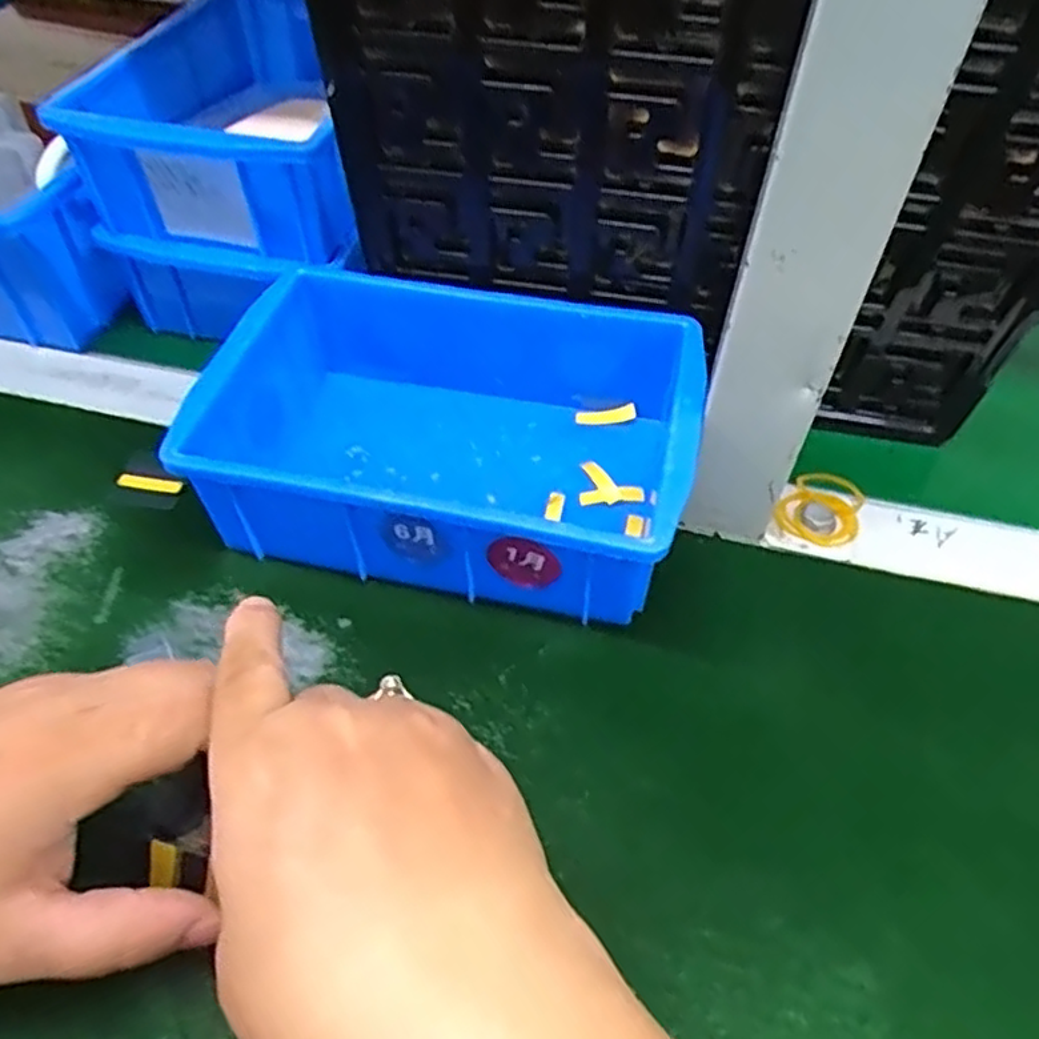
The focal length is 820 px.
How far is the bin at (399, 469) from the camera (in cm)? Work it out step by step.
Edges: (188, 395), (694, 480)
Physical size ≈ 22.3 cm
Size in pixels = √((694 - 188)² + (480 - 395)²) = 513 px
Distance from the camera = focal length · physical size / size in pixels = 820 · 22.3 / 513 = 35.6 cm
